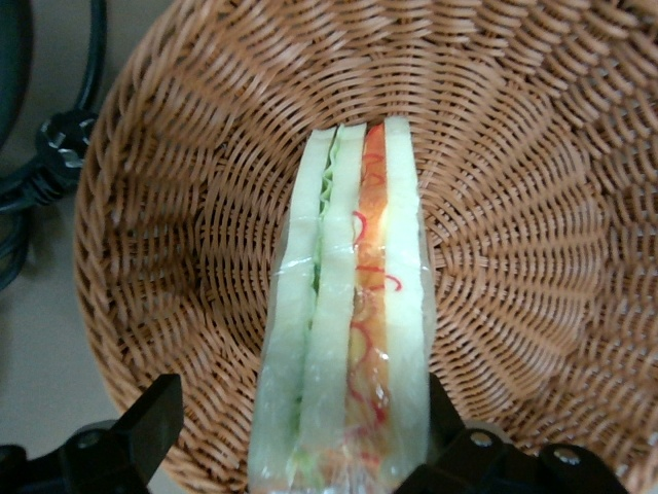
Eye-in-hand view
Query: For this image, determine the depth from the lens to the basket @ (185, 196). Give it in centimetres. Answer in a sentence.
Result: The basket @ (185, 196) has a depth from the camera of 20.2 centimetres.
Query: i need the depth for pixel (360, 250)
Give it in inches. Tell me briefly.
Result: The distance between the lens and pixel (360, 250) is 5.6 inches.
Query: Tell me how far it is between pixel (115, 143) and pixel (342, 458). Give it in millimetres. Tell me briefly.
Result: The Euclidean distance from pixel (115, 143) to pixel (342, 458) measures 148 millimetres.
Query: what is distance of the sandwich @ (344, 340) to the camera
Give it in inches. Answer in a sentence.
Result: The distance between the lens and the sandwich @ (344, 340) is 4.9 inches.
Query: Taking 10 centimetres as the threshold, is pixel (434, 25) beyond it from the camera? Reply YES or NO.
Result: YES
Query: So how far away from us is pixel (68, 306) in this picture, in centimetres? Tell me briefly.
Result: From the lens, pixel (68, 306) is about 23.5 centimetres away.
